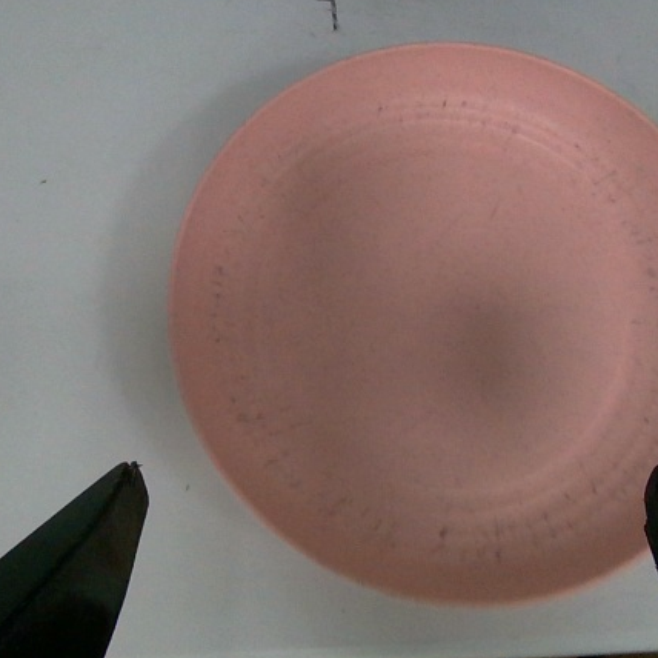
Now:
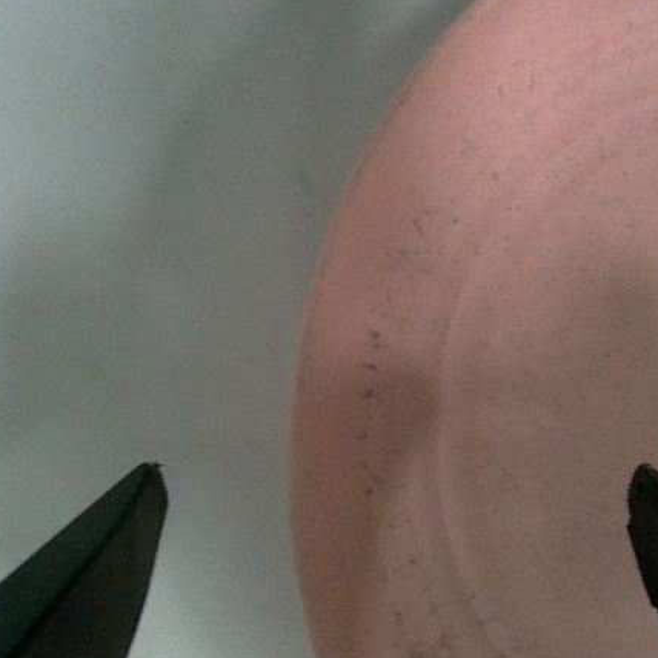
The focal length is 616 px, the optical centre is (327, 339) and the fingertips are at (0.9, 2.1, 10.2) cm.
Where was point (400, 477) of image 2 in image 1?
[234, 336]
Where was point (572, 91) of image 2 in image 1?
[318, 153]
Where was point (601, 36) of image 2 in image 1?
[330, 125]
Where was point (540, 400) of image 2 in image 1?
[309, 299]
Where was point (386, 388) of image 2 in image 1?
[226, 293]
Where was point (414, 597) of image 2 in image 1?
[242, 394]
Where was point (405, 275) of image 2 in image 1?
[236, 242]
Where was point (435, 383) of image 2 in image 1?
[254, 293]
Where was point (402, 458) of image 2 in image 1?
[235, 327]
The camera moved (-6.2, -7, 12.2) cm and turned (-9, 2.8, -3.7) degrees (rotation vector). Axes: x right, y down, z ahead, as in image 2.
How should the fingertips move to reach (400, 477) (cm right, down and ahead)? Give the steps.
Match in image 1: (234, 336)
Lens distortion: small
With the camera's turn undone = (234, 336) rotated by (9, -2.8, 3.7) degrees = (205, 231)
Parallax in y = 231 - 477 = -246 px
Pixels from centre = 231 - 339 = -108 px
Depth = (focal length * move down - pixels from centre * move ahead) / parallax = (616 * (-7) - (-108) * 12.2) / (-246) = (-4312 - (-1317.6)) / (-246) = -2994.4 / (-246) = 12.2 cm
Right of the camera = (x - centre x) * depth / focal length = (400 - 327) * 12.2 / 616 = 1.4 cm
Down from the camera = (y - centre y) * depth / focal length = (477 - 339) * 12.2 / 616 = 2.7 cm
From the fingertips = (right, down, depth) - fingertips = (1.4, 2.7, 12.2) - (0.9, 2.1, 10.2) = (0.5, 0.6, 2.0) cm
Is that point where the fingertips would close? maybe
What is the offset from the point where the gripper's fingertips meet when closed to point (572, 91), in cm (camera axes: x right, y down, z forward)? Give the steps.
Match in image 1: (318, 153)
Lens distortion: small
With the camera's turn undone = (318, 153) rotated by (9, -2.8, 3.7) degrees = (302, 40)
Parallax in x = 302 - 572 = -270 px
Pixels from centre = 302 - 327 = -25 px
Depth = (focal length * move right - pixels from centre * move ahead) / parallax = (616 * (-6.2) - (-25) * 12.2) / (-270) = (-3819.2 - (-305)) / (-270) = -3514.2 / (-270) = 13.0 cm
Right of the camera = (x - centre x) * depth / focal length = (572 - 327) * 13.0 / 616 = 5.2 cm
Down from the camera = (y - centre y) * depth / focal length = (91 - 339) * 13.0 / 616 = -5.2 cm
From the fingertips = (right, down, depth) - fingertips = (5.2, -5.2, 13.0) - (0.9, 2.1, 10.2) = (4.3, -7.3, 2.8) cm
Is that point where the fingertips would close? no
